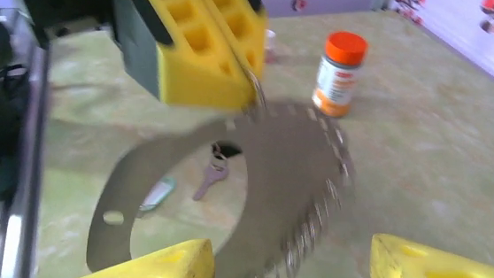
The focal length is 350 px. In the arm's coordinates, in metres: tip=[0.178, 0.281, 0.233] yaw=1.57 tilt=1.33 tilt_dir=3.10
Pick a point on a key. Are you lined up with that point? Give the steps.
Key: pixel (217, 170)
Where the gripper would land, going straight down: below the picture
Gap right in the picture ≈ -0.047 m
Gap up in the picture ≈ 0.216 m
Picture right, in the arm's axes = (cos(yaw), sin(yaw)) = (cos(1.57), sin(1.57)) = (0.001, 1.000)
Picture up, in the arm's axes = (-sin(yaw), cos(yaw)) = (-1.000, 0.001)
Move = gap right × picture right + gap up × picture up = -0.047 × (0.001, 1.000) + 0.216 × (-1.000, 0.001) = (-0.216, -0.047) m
Target = tip + move = (0.178, 0.281) + (-0.216, -0.047) = (-0.038, 0.234) m
Length of the move = √((-0.216)² + (-0.047)²) = 0.221 m
Lined up (within 0.02 m)? 0.221 ≥ 0.02, so no
